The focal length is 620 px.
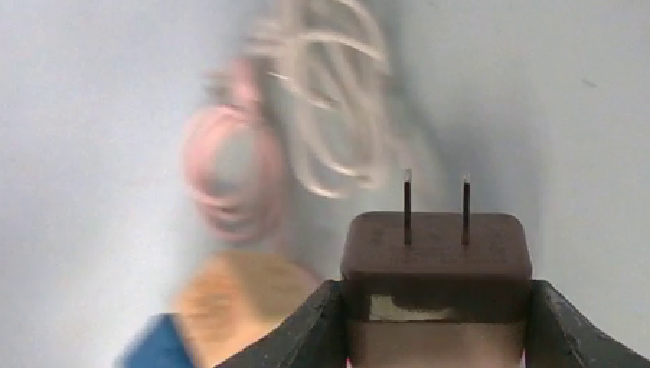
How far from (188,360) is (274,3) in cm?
27.3

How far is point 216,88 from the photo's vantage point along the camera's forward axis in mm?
529

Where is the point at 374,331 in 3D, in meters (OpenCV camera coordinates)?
(0.011, 0.033, 0.137)

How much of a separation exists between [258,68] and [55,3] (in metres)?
0.33

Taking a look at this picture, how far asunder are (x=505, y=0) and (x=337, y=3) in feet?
0.38

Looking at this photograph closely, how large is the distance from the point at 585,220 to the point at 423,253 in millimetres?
232

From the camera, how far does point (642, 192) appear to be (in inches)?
12.33

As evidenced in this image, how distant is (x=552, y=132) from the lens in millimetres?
349

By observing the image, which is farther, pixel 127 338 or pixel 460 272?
pixel 127 338

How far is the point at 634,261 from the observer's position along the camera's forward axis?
0.31 m

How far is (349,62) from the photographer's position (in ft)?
1.37

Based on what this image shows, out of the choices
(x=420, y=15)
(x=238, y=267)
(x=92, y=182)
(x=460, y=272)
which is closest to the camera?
(x=460, y=272)

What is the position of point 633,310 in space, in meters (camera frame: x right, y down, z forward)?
(0.166, 0.068, 0.309)

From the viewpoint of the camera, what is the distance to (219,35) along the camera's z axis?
535 mm

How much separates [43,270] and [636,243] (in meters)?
0.56

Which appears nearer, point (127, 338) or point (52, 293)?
point (127, 338)

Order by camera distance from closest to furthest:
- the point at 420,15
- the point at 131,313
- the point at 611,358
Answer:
the point at 611,358 < the point at 420,15 < the point at 131,313

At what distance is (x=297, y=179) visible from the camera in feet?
1.53

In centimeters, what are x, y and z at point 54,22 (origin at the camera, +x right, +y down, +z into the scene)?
(-26.5, -16.0, 68.8)

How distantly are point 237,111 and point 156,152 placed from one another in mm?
110

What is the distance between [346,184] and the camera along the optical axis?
0.41m

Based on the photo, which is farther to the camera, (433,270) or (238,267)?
(238,267)

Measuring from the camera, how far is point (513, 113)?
0.37 metres
